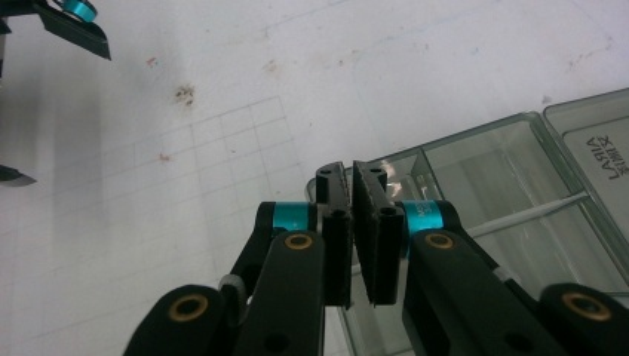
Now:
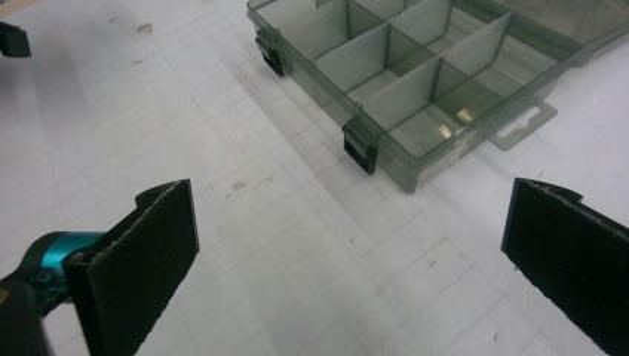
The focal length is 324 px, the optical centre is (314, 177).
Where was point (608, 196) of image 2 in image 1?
out of view
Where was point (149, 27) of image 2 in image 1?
[190, 94]
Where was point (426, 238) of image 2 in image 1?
out of view
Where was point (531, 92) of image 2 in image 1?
out of view
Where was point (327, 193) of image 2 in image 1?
out of view
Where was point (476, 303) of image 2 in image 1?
out of view
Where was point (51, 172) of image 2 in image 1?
[44, 308]
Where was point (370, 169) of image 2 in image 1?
out of view
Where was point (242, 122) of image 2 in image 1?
hidden
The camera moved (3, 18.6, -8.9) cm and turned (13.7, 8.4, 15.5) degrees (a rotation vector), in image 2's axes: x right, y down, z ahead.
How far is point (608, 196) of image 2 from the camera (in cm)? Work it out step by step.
In image 1: out of view, so can't triangulate
Depth by eye ≈ 17.9 cm
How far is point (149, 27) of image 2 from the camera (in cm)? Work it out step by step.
In image 1: (190, 94)
Lens distortion: small
Corrected for the turn = (190, 94) rotated by (-13.7, -8.4, -15.5) degrees = (127, 214)
Parallax in y = 214 − 27 = 187 px
Pixels from centre = 214 − 177 = 37 px
Depth = (focal length × move down − pixels from centre × move ahead) ÷ parallax = (324 × 18.6 − 37 × (-8.9)) ÷ 187 = (6026.4 − (-329.3)) ÷ 187 = 6355.7 ÷ 187 = 34.0 cm
